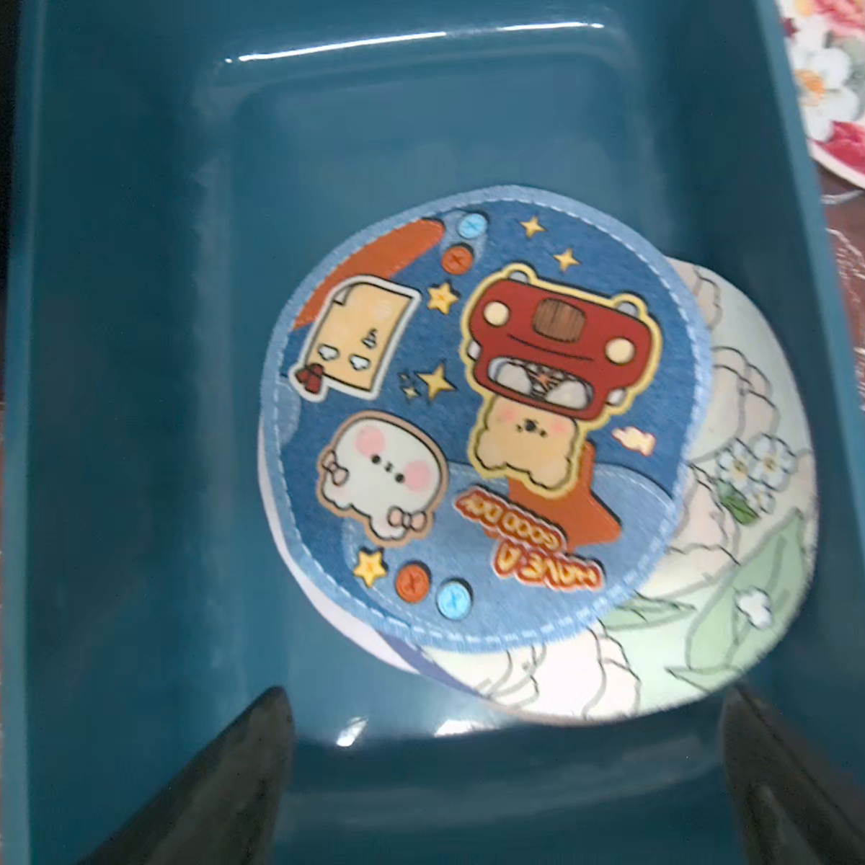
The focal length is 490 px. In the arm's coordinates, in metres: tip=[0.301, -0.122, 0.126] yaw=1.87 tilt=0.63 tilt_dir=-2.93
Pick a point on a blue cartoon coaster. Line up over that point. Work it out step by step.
Blue cartoon coaster: pixel (480, 419)
Where the gripper would land: (491, 614)
Error right in the image ≈ -0.004 m
Error up in the image ≈ 0.069 m
Image right, in the arm's axes = (cos(yaw), sin(yaw)) = (cos(1.87), sin(1.87)) = (-0.295, 0.956)
Image up, in the arm's axes = (-sin(yaw), cos(yaw)) = (-0.956, -0.295)
Move = error right × image right + error up × image up = -0.004 × (-0.295, 0.956) + 0.069 × (-0.956, -0.295) = (-0.065, -0.024) m
New position = tip + move = (0.301, -0.122) + (-0.065, -0.024) = (0.236, -0.146) m
Distance to move = √((-0.065)² + (-0.024)²) = 0.069 m
Already lined up (within 0.02 m)? 0.069 ≥ 0.02, so no
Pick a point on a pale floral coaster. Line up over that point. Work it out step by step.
Pale floral coaster: pixel (736, 570)
Where the gripper would land: (491, 614)
Error right in the image ≈ 0.088 m
Error up in the image ≈ 0.016 m
Image right, in the arm's axes = (cos(yaw), sin(yaw)) = (cos(1.87), sin(1.87)) = (-0.295, 0.956)
Image up, in the arm's axes = (-sin(yaw), cos(yaw)) = (-0.956, -0.295)
Move = error right × image right + error up × image up = 0.088 × (-0.295, 0.956) + 0.016 × (-0.956, -0.295) = (-0.041, 0.079) m
New position = tip + move = (0.301, -0.122) + (-0.041, 0.079) = (0.260, -0.043) m
Distance to move = √((-0.041)² + 0.079²) = 0.089 m
Already lined up (within 0.02 m)? 0.089 ≥ 0.02, so no
